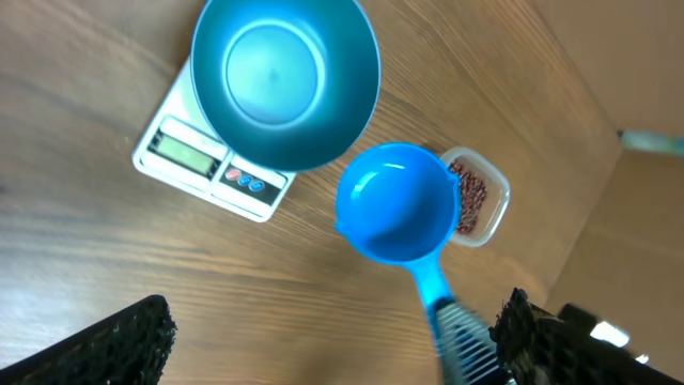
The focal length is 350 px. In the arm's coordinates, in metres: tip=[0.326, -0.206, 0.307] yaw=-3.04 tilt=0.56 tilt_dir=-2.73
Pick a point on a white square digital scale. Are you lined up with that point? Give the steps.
White square digital scale: at (184, 156)
Spot straight below the gripper: (186, 148)
Gap right in the image ≈ -0.003 m
Gap up in the image ≈ -0.008 m
Image right, in the arm's axes = (cos(yaw), sin(yaw)) = (cos(-3.04), sin(-3.04)) = (-0.995, -0.101)
Image up, in the arm's axes = (-sin(yaw), cos(yaw)) = (0.101, -0.995)
Move = gap right × image right + gap up × image up = -0.003 × (-0.995, -0.101) + (-0.008) × (0.101, -0.995) = (0.002, 0.008) m
Goal = tip + move = (0.326, -0.206) + (0.002, 0.008) = (0.328, -0.198) m
Length of the move = √(0.002² + 0.008²) = 0.008 m
Lined up (within 0.02 m)? 0.008 < 0.02, so yes
